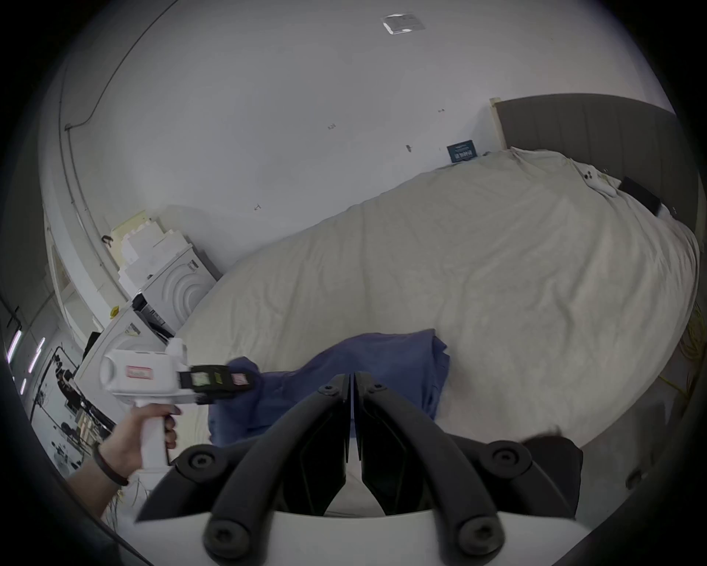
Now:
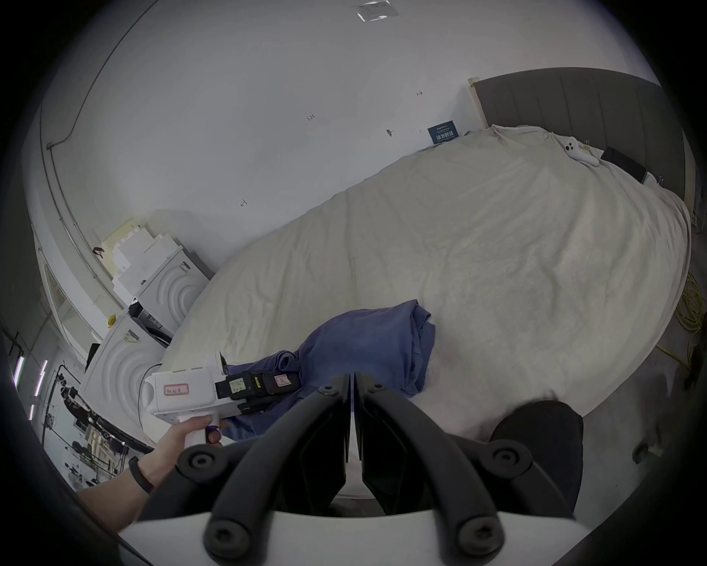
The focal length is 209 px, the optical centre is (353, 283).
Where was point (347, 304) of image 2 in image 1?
[360, 326]
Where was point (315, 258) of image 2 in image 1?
[328, 273]
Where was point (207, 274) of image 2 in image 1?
[215, 275]
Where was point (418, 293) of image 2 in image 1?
[434, 320]
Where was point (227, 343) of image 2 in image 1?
[232, 351]
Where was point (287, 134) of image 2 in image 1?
[306, 142]
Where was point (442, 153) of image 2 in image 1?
[461, 173]
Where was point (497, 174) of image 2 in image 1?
[516, 201]
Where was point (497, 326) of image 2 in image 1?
[511, 361]
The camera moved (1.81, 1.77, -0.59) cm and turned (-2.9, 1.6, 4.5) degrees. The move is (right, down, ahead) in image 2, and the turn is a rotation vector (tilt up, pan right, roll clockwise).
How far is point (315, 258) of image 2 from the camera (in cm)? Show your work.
Same point in image 1: (328, 273)
Lens distortion: small
Corrected for the turn = (328, 273) rotated by (2.9, -1.6, -4.5) degrees = (321, 265)
Disparity in y = 265 - 258 = 7 px, too small to triangulate
Depth by eye: about 57.7 cm
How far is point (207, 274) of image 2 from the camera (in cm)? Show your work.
Same point in image 1: (215, 275)
Lens distortion: too large to triangulate
Depth by eye: about 144.9 cm
